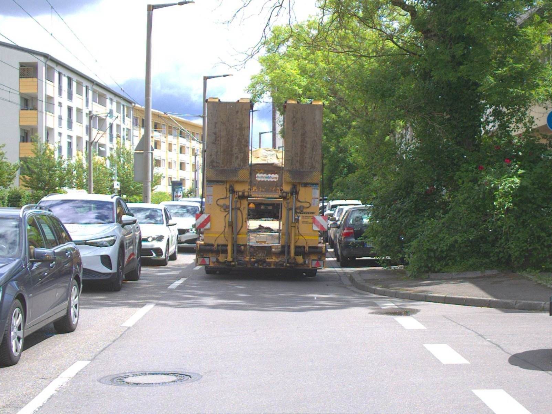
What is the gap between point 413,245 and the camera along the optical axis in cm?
2359

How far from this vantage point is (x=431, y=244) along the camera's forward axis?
70.7 feet

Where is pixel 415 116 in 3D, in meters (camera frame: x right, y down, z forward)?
(2.63, -1.69, 22.30)

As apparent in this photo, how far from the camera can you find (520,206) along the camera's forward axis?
20097 mm

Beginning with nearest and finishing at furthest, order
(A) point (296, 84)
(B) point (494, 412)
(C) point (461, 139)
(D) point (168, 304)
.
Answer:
(B) point (494, 412), (D) point (168, 304), (C) point (461, 139), (A) point (296, 84)

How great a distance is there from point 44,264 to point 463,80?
11.3 metres

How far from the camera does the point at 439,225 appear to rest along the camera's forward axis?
22095mm

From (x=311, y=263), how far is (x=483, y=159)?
379 cm

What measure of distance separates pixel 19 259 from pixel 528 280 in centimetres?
1029

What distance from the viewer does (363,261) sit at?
28900mm

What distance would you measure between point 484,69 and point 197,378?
13634 mm

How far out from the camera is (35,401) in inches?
369

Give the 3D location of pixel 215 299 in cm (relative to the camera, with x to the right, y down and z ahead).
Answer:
(-97, 147, 1895)

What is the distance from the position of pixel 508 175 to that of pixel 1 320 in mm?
14562

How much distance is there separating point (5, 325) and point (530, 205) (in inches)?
478

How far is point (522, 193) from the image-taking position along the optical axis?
20.0 meters

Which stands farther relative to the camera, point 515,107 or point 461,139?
point 461,139

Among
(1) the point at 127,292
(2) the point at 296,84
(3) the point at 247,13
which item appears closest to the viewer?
(1) the point at 127,292

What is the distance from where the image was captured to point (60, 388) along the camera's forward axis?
9.91 metres

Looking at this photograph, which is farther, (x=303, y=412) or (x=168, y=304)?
(x=168, y=304)

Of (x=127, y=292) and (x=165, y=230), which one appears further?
(x=165, y=230)

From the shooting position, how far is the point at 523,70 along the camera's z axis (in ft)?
66.7

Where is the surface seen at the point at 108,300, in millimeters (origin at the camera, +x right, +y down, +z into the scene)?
(-2622, 1455, 18544)
